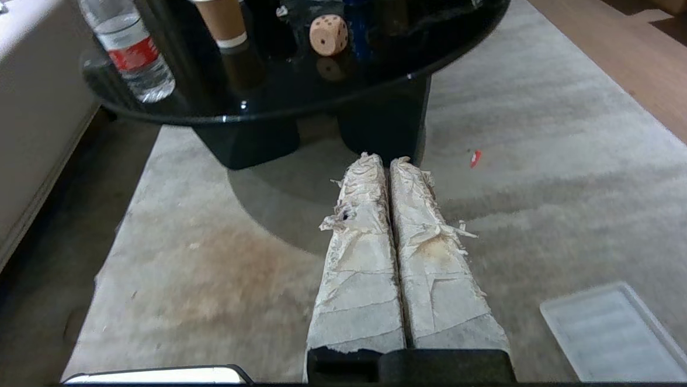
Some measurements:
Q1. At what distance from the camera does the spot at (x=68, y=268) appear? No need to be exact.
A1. 1016 mm.

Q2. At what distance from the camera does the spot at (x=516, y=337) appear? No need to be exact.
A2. 712 mm.

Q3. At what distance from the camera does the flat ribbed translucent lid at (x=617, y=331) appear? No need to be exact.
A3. 687 mm.

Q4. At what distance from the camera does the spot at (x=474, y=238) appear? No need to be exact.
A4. 874 mm.

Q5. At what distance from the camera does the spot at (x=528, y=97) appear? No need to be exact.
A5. 1185 mm.

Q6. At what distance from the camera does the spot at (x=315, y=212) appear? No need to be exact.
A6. 1007 mm.

